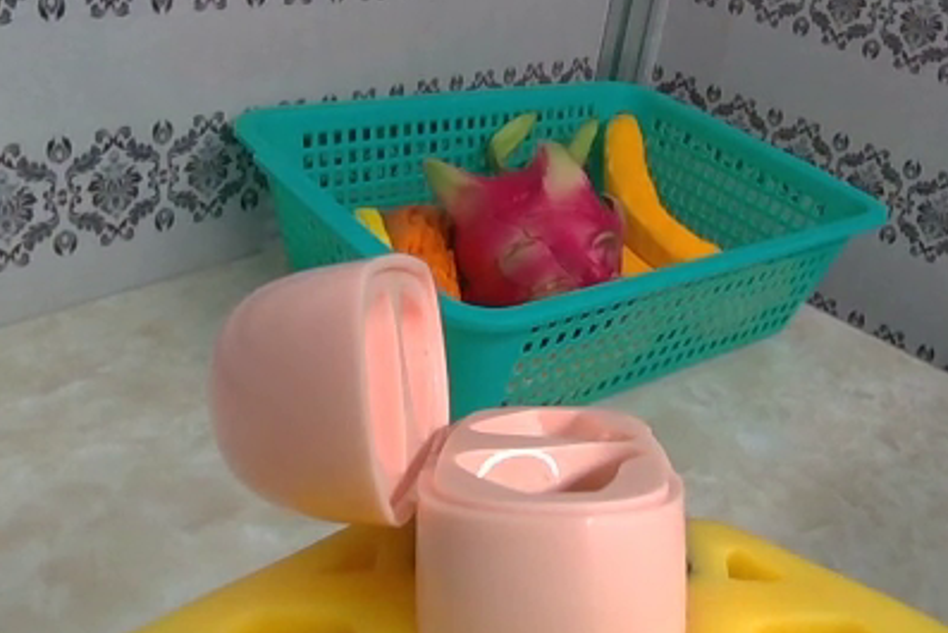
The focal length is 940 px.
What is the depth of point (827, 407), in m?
0.580
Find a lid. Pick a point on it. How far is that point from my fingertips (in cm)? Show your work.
Where the fingertips would meet: pixel (553, 575), depth ≈ 9.4 cm
Lid: pixel (330, 378), depth ≈ 7.4 cm
Forward = object depth - fingertip depth = 7.4 - 9.4 = -2.0 cm
Right of the fingertips ≈ -1.8 cm
Down from the fingertips ≈ -2.3 cm
Total distance = √(forward² + right² + down²) = √((-2.0)² + (-1.8)² + (-2.3)²) = 3.5 cm
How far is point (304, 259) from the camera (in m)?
0.554
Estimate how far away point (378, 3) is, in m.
0.625
